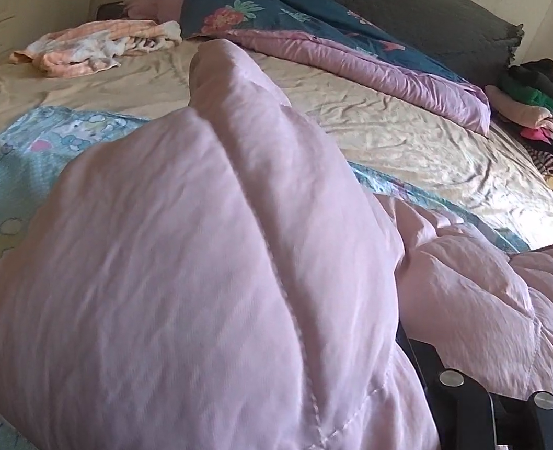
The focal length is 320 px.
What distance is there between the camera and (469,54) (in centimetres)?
142.5

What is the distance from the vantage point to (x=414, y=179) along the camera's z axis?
0.538 m

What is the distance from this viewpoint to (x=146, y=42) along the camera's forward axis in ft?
2.626

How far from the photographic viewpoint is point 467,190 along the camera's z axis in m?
0.576

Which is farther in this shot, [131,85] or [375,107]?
[375,107]

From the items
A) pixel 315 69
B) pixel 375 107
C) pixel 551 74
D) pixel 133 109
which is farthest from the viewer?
pixel 551 74

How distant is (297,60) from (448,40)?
1126 millimetres

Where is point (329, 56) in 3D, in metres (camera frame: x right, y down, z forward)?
(0.152, -0.549, 0.940)

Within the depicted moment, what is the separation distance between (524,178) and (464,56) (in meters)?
1.091

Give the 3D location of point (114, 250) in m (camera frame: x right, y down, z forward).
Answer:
(-0.031, 0.005, 0.056)

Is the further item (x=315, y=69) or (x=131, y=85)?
(x=315, y=69)

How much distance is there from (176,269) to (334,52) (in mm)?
1070

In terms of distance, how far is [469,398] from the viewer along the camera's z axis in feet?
0.178

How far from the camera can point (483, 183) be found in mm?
636

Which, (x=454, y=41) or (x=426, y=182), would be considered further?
(x=454, y=41)

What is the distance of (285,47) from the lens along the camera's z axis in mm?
936

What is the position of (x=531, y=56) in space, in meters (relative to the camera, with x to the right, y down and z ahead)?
(1.698, -1.226, 1.480)

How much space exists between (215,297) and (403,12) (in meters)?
1.924

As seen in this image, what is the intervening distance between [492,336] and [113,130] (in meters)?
0.501

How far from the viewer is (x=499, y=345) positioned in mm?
88

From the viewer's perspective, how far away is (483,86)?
1.500 metres

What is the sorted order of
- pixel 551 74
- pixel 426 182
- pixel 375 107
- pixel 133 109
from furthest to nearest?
pixel 551 74 > pixel 375 107 > pixel 426 182 > pixel 133 109

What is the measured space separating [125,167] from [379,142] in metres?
0.622
